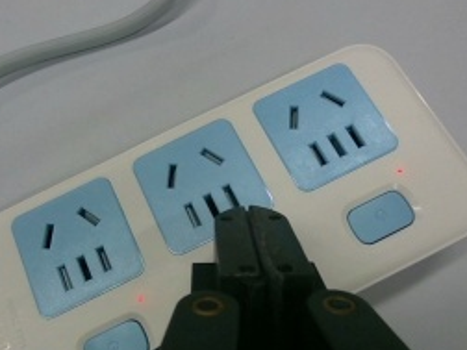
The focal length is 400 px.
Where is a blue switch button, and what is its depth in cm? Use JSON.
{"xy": [382, 217], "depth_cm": 11.6}
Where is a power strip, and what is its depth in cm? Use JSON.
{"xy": [54, 284], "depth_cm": 12.0}
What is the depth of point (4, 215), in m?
0.127
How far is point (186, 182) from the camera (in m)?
0.124
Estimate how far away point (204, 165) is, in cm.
12.5
